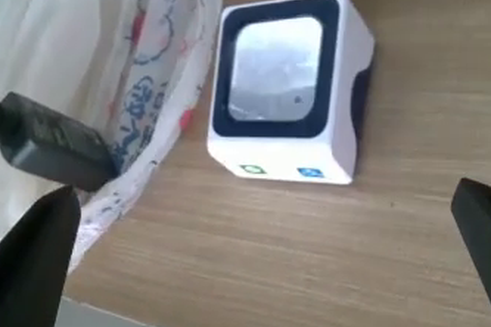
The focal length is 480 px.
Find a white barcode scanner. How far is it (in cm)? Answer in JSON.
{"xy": [295, 41], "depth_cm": 31.3}
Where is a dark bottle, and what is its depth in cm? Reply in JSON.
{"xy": [50, 145], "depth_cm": 39.3}
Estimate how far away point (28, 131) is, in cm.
38.1
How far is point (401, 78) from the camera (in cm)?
33.9
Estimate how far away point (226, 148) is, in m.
0.336
